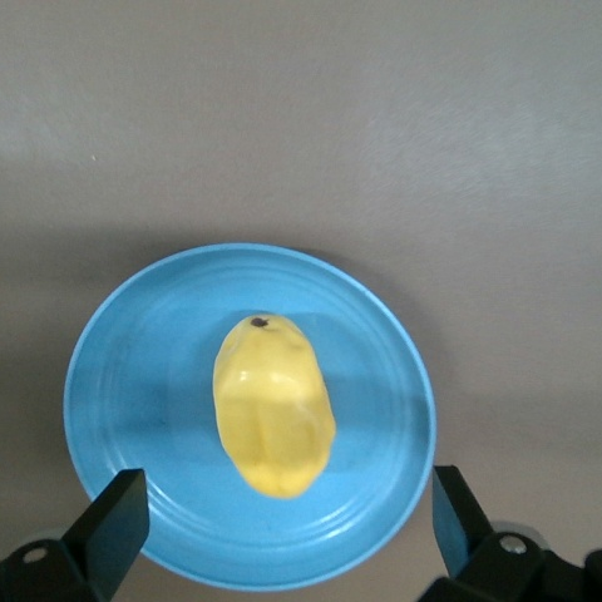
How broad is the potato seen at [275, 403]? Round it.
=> roughly 5 cm
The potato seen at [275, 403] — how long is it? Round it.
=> roughly 8 cm
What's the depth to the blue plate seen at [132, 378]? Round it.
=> roughly 27 cm
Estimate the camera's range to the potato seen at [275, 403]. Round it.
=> roughly 21 cm
